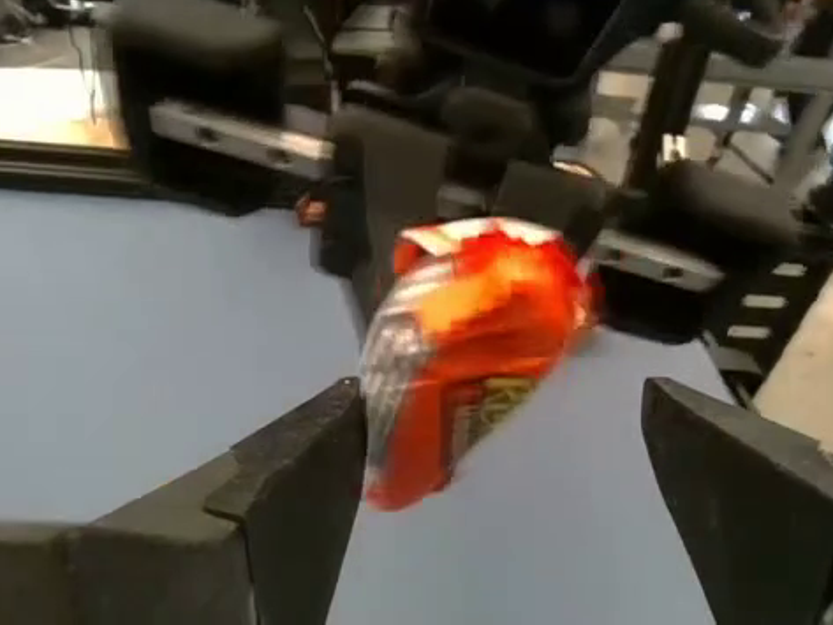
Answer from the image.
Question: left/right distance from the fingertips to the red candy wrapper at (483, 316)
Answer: My estimate is 0.6 cm left.

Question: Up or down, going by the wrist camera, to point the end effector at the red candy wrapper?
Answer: Up in the wrist-cam view.

